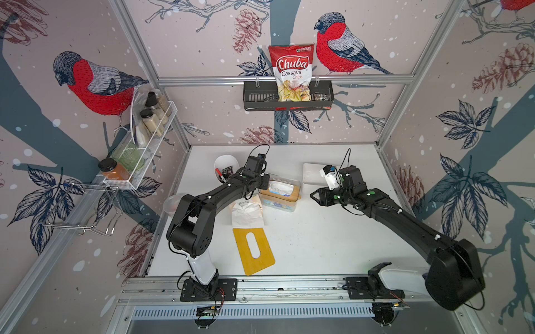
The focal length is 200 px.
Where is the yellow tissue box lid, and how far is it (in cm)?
(250, 265), 80.2 cm
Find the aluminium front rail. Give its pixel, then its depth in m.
(133, 289), 0.763 m
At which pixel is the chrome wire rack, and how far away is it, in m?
(85, 207), 0.571 m
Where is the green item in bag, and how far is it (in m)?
(129, 156), 0.708 m
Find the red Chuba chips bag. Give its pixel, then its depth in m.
(292, 65), 0.814 m
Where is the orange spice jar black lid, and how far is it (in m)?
(111, 169), 0.602 m
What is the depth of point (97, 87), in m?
0.67
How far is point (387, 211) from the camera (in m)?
0.54
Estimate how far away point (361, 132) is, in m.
1.23
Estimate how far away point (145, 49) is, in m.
0.84
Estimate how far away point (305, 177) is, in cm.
108.4
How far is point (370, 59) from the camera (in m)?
0.92
